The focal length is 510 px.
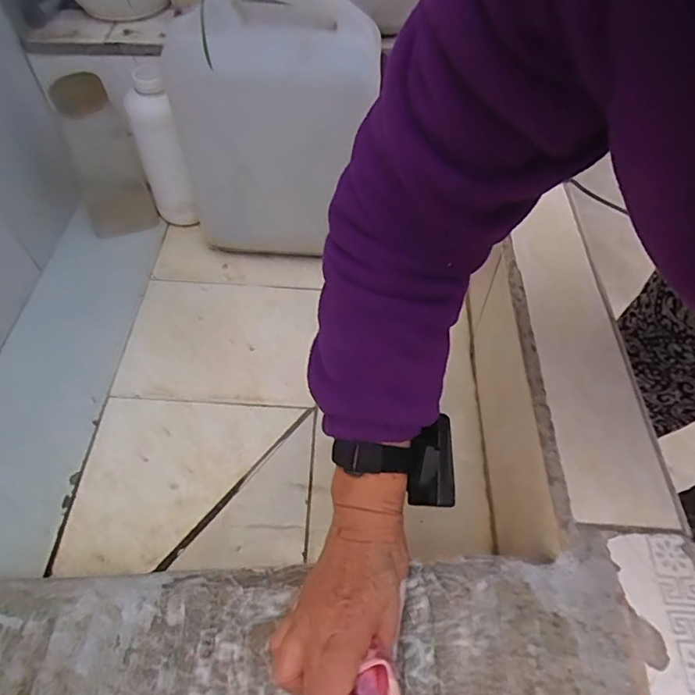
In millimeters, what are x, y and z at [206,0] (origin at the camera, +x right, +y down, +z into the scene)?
(-145, -358, 530)

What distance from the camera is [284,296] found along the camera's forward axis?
2.411 feet

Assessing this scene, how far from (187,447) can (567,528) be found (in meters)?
0.415

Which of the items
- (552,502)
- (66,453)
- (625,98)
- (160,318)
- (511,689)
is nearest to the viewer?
(625,98)

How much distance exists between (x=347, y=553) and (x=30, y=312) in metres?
0.566

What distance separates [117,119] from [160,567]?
1.792ft

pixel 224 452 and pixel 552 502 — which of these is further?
pixel 224 452

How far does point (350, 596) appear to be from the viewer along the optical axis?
32.5cm

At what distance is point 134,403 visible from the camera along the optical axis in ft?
2.046

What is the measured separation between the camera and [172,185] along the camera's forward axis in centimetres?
75.1

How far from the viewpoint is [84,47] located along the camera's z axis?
2.204ft

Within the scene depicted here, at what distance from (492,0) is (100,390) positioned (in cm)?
59.4

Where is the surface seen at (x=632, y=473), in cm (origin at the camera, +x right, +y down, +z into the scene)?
(21.8, 9.7, 39.3)

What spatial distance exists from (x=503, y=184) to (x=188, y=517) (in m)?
0.462

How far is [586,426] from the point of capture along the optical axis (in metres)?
0.417

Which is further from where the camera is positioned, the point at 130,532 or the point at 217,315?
the point at 217,315

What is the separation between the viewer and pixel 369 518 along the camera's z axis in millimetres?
356

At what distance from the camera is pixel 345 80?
0.573 metres

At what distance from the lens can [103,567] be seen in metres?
0.519

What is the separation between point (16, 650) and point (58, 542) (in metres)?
0.124

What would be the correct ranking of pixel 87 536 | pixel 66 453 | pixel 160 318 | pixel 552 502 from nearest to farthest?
pixel 552 502
pixel 87 536
pixel 66 453
pixel 160 318

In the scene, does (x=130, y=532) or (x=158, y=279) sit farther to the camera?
(x=158, y=279)

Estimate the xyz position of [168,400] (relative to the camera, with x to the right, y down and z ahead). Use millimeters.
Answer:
(-220, 65, 630)
